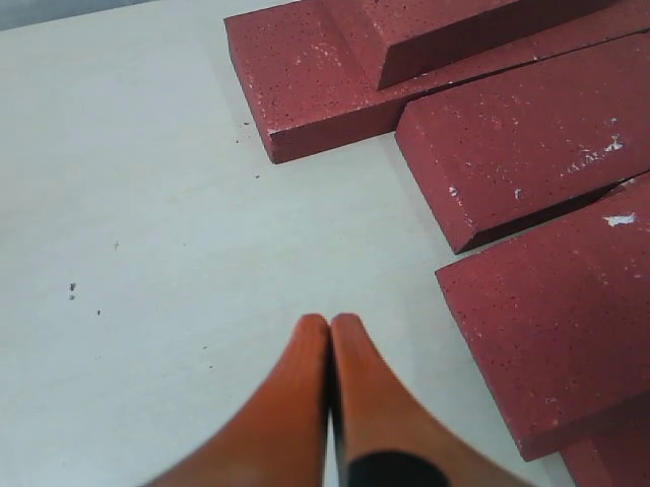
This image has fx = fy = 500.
(1) i need the depth for the point at (x=67, y=376)
A rough figure will do. Write numbers in words.
Solution: Three hundred forty-two millimetres
(2) i need the depth for the point at (x=274, y=468)
A rough figure will do. Write numbers in words.
Solution: Sixty-one millimetres
(3) i need the depth for the point at (x=237, y=221)
A rough figure will do. Write numbers in words.
Solution: Three hundred ninety-five millimetres
(4) i need the depth for the point at (x=565, y=113)
A rough figure will do. Write numbers in words.
Solution: Three hundred ninety-four millimetres
(5) i need the depth for the point at (x=374, y=260)
A rough figure will do. Write numbers in words.
Solution: Three hundred ninety millimetres
(6) i need the depth for the point at (x=289, y=326)
A rough figure will do. Write numbers in words.
Solution: Three hundred sixty-five millimetres
